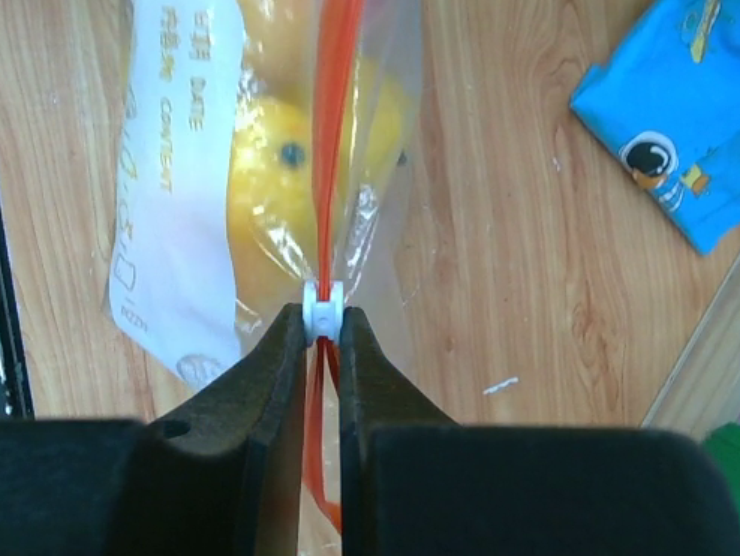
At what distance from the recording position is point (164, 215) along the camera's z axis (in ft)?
0.506

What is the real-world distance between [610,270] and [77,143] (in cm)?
36.1

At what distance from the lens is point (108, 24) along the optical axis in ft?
1.083

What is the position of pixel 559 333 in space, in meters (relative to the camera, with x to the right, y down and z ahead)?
(0.132, 0.038, 0.414)

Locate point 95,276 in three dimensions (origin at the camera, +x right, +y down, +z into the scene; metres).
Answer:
(-0.165, -0.001, 0.343)

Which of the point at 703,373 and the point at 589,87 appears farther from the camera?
the point at 703,373

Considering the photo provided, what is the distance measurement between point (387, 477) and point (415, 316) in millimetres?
359

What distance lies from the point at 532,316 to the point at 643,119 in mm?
150

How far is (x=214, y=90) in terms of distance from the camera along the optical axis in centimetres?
14.4

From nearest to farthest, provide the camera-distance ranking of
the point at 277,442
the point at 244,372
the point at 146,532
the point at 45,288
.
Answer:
the point at 146,532 < the point at 277,442 < the point at 244,372 < the point at 45,288

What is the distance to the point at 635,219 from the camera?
0.418 metres

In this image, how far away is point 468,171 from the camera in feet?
1.272

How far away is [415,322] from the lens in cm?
39.0

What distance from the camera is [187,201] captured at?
15.1 cm

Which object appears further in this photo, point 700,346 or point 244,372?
point 700,346

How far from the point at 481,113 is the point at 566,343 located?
171 millimetres

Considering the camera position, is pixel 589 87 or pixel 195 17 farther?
pixel 589 87

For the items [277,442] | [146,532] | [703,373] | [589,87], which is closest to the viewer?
[146,532]

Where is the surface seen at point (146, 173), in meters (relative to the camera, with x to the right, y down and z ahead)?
(-0.060, -0.028, 0.153)

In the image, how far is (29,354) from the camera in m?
0.339

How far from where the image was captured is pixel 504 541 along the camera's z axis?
0.030 meters

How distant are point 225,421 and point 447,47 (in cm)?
35.1

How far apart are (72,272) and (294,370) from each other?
290 millimetres
